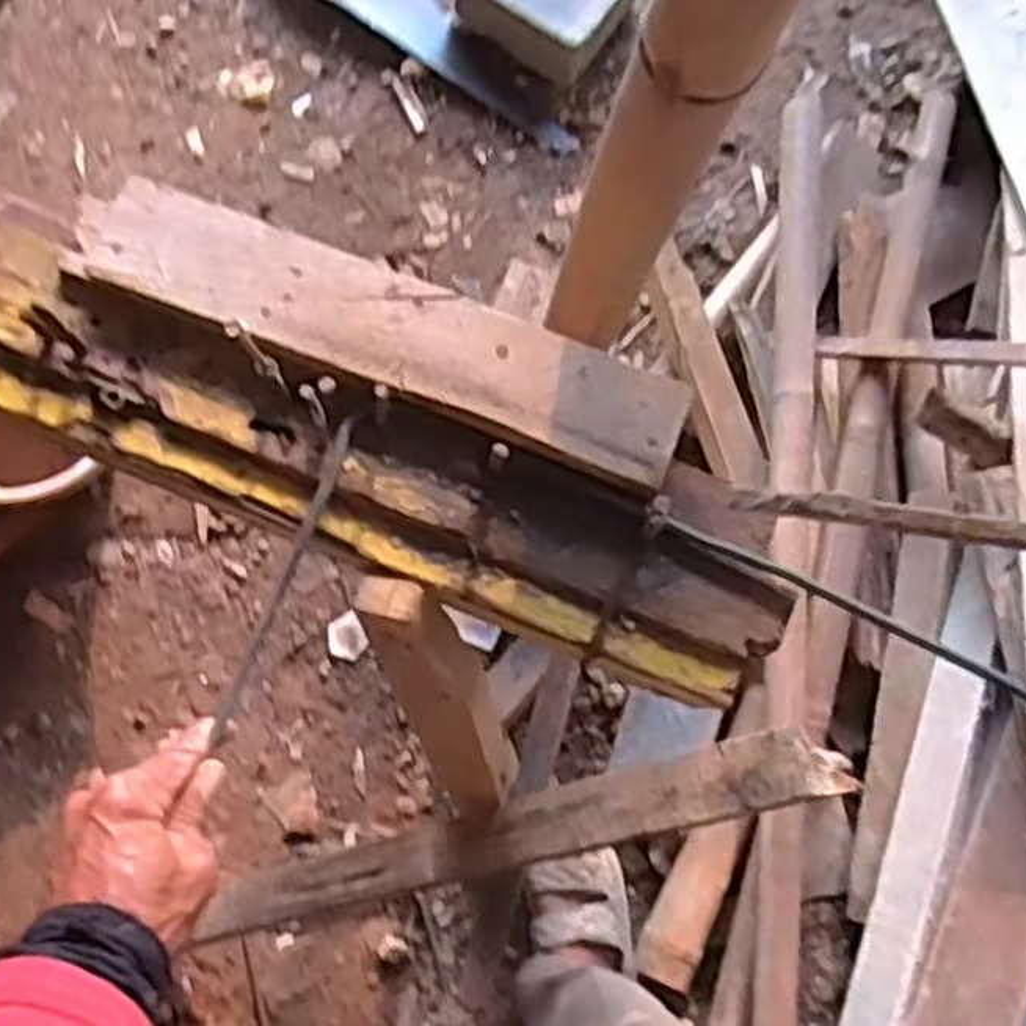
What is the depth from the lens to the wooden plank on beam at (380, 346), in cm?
54.7
